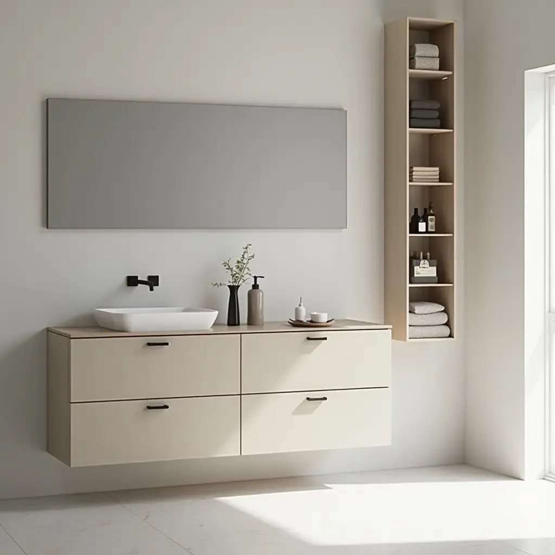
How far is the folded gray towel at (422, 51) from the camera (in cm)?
503.9
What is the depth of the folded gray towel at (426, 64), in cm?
504.7
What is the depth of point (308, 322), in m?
4.637
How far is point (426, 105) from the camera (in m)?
5.055
